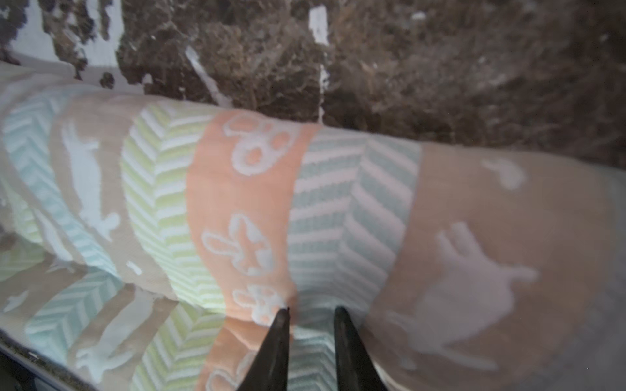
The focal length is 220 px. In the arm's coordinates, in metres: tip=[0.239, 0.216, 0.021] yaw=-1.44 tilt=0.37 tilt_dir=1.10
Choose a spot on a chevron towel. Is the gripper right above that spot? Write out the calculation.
Chevron towel: pixel (186, 217)
Spot straight below the gripper: (308, 320)
Gap right in the image ≈ -0.040 m
Gap up in the image ≈ 0.046 m
Image right, in the arm's axes = (cos(yaw), sin(yaw)) = (cos(-1.44), sin(-1.44)) = (0.130, -0.991)
Image up, in the arm's axes = (-sin(yaw), cos(yaw)) = (0.991, 0.130)
Move = gap right × image right + gap up × image up = -0.040 × (0.130, -0.991) + 0.046 × (0.991, 0.130) = (0.040, 0.046) m
Target = tip + move = (0.239, 0.216) + (0.040, 0.046) = (0.279, 0.262) m
Distance to move = √(0.040² + 0.046²) = 0.061 m
Lined up (within 0.02 m)? 0.061 ≥ 0.02, so no
